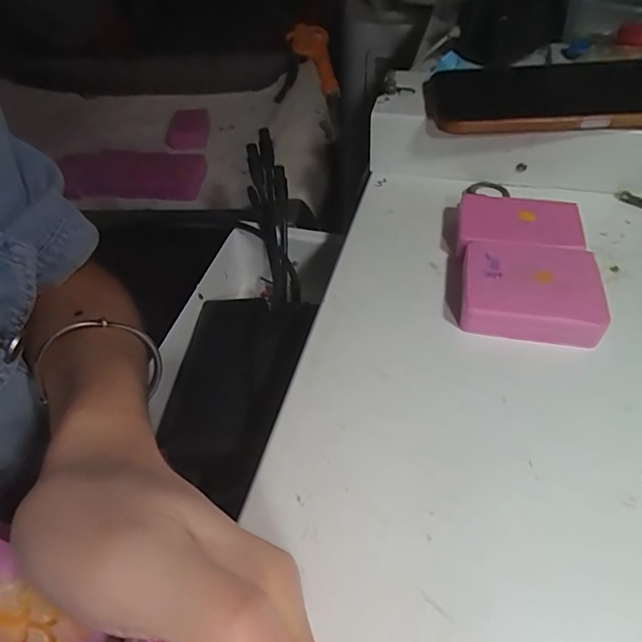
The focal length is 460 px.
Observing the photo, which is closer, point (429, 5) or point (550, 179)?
point (550, 179)

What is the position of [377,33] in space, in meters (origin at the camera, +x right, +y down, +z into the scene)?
(0.086, -0.442, 0.713)

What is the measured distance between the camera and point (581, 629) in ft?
1.75

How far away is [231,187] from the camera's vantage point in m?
0.54

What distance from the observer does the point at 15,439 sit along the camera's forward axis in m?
0.24

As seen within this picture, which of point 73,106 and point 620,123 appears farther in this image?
point 73,106

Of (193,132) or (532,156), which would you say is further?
(193,132)

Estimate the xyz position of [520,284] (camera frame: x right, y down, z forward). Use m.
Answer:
(0.103, -0.019, 0.239)

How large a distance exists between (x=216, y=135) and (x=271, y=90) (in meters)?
0.11

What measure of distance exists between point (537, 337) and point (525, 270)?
0.04 m

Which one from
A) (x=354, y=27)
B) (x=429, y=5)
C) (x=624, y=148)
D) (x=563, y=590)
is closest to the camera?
(x=624, y=148)

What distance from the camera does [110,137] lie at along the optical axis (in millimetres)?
656

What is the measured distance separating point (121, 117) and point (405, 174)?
1.688 feet

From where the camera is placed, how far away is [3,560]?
133 mm

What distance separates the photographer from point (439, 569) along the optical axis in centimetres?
62.6

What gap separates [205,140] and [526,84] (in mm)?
402

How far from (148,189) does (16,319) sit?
350 millimetres

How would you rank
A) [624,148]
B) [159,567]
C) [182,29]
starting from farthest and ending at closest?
[182,29] → [624,148] → [159,567]

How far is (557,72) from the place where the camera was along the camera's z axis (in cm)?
32.4

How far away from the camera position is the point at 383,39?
70.2 centimetres

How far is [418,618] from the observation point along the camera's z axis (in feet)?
2.04

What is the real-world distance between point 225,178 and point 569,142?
0.38m

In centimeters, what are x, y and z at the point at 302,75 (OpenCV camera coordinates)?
(-2.5, -33.4, 63.0)
